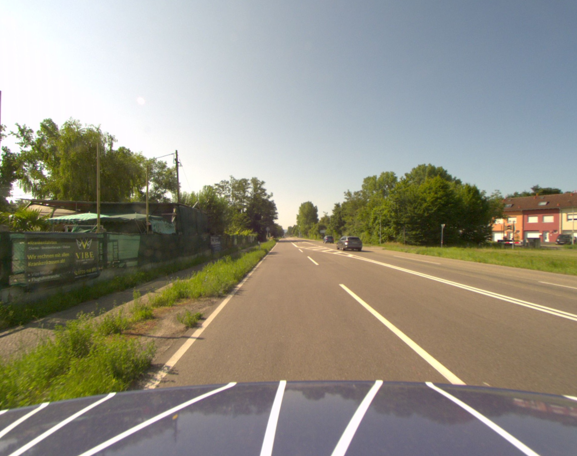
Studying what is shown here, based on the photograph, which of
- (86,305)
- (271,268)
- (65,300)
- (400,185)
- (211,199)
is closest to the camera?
(65,300)

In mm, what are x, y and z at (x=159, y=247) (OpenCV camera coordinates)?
(-5967, 921, 12995)

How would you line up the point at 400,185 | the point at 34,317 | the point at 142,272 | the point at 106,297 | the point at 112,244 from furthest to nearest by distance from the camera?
the point at 400,185 > the point at 142,272 > the point at 112,244 > the point at 106,297 > the point at 34,317

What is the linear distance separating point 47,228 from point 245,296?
251 inches

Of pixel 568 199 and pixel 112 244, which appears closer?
pixel 112 244

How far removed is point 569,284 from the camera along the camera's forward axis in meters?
9.75

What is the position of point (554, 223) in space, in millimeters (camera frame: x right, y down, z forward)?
(49691, -811, 54169)

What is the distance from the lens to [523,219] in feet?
190

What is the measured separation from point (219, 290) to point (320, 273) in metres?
5.73

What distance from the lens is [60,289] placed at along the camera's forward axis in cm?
716

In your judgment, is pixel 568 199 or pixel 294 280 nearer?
pixel 294 280

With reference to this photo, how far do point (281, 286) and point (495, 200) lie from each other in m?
49.4

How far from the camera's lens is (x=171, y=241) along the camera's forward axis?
561 inches

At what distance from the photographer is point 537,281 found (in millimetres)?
10113

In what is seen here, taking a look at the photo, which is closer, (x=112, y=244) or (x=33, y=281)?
(x=33, y=281)

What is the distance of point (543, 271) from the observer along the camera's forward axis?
12683 millimetres

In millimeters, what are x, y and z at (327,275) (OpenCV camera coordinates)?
(1569, 1930, 11526)

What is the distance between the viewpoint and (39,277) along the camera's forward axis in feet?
21.5

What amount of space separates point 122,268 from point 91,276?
5.23 ft

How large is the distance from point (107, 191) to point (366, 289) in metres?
24.2

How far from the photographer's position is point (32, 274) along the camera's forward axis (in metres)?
6.40

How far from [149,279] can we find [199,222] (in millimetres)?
9576

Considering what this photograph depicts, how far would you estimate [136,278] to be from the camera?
33.3 ft
